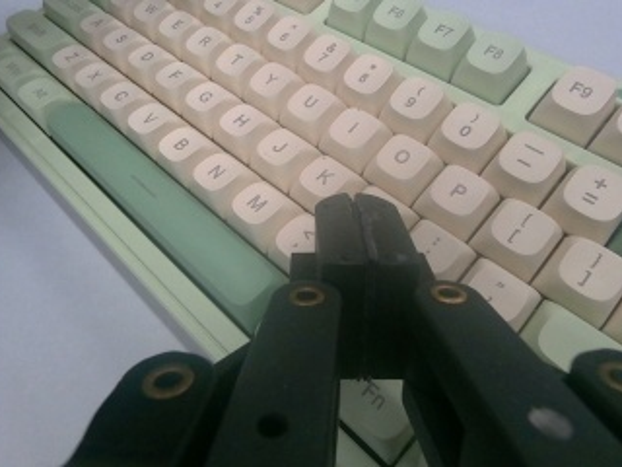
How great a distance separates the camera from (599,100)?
4.53 inches

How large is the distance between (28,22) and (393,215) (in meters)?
0.195

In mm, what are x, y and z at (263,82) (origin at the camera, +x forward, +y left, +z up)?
(147, 17, 52)

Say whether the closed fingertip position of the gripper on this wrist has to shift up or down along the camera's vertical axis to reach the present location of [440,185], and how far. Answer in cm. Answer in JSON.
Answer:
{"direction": "up", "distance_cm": 2.0}

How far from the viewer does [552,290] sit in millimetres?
102

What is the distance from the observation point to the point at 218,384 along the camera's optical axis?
59 millimetres

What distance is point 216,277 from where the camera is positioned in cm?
11.9

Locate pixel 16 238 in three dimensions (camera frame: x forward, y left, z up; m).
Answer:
(0.168, 0.116, -0.002)

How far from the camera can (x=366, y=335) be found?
79 mm

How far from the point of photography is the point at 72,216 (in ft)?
0.555

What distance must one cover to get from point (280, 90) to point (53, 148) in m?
0.088

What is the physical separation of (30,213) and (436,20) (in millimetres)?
172

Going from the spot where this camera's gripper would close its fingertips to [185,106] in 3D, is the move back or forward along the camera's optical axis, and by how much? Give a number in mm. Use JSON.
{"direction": "forward", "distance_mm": 38}

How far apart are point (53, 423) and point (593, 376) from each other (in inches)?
5.71

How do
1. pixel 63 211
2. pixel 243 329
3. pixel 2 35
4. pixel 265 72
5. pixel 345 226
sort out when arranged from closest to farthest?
pixel 345 226 < pixel 243 329 < pixel 265 72 < pixel 63 211 < pixel 2 35

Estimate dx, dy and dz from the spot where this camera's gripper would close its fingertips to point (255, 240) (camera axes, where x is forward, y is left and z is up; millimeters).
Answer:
(10, 28, 4)

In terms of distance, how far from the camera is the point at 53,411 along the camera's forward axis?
13.3 centimetres

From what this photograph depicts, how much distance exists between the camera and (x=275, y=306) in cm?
7.0

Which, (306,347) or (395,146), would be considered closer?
(306,347)

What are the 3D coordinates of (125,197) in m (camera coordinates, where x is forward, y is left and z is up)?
(0.136, 0.059, 0.011)

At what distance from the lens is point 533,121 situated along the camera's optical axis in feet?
0.417

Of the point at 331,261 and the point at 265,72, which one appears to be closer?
the point at 331,261

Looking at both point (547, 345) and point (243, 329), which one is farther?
point (243, 329)

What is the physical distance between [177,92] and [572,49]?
0.166m

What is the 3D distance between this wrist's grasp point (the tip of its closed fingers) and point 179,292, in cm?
5.1

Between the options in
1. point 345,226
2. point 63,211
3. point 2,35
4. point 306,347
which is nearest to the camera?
point 306,347

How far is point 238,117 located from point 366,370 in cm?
9.6
